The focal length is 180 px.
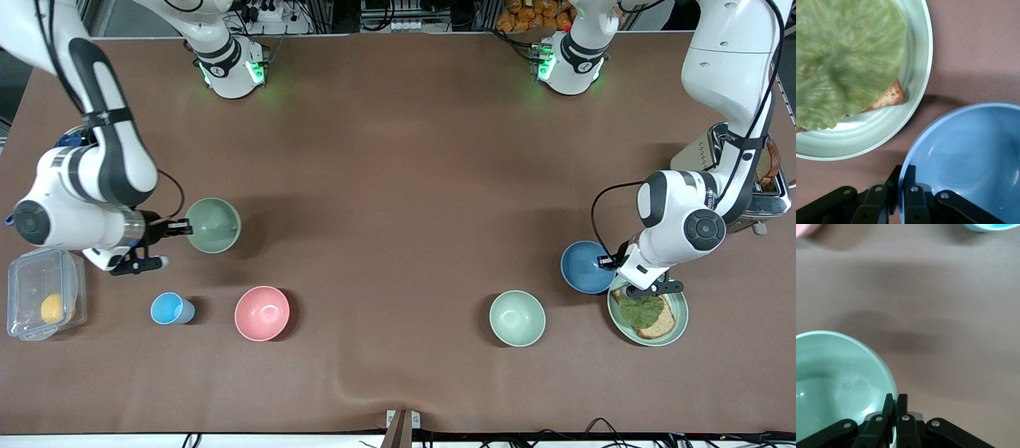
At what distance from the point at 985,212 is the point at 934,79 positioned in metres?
0.119

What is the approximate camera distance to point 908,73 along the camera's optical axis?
0.164m

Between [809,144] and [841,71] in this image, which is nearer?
[841,71]

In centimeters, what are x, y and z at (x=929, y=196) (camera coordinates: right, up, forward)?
(1.4, -5.5, 11.7)

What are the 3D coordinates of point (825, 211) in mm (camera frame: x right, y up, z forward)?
(-44, -53, 97)

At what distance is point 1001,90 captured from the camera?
171 millimetres

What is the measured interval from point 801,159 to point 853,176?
61 millimetres

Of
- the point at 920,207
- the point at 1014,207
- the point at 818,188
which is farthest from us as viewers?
the point at 818,188

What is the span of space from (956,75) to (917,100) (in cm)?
5.1

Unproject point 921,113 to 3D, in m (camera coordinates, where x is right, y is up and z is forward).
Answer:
(0.014, -0.002, 0.182)

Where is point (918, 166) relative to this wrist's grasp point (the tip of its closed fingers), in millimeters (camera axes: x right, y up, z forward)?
(14, 11, 11)

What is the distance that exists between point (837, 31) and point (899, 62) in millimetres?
57

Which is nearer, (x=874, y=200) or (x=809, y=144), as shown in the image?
(x=874, y=200)

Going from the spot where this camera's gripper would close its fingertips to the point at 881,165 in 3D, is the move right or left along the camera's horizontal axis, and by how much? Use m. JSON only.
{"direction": "left", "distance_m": 0.025}

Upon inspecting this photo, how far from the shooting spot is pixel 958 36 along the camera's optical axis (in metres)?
0.165

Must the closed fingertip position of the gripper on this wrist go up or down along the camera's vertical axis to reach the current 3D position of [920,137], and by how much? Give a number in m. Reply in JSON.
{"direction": "up", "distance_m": 0.045}

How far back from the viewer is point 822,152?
0.573ft

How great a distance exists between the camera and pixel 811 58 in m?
0.150

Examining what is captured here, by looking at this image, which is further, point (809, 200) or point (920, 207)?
point (809, 200)

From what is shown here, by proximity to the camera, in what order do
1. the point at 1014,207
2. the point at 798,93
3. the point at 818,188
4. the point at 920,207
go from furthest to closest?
the point at 818,188 > the point at 1014,207 > the point at 798,93 > the point at 920,207

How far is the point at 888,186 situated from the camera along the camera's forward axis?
0.124 m

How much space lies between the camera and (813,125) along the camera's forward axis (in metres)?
0.149

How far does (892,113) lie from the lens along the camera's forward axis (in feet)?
0.562

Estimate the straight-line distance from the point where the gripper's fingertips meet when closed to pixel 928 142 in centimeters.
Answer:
4.3

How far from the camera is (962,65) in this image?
170 millimetres

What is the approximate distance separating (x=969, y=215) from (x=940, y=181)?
98 mm

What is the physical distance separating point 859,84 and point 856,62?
0.017 meters
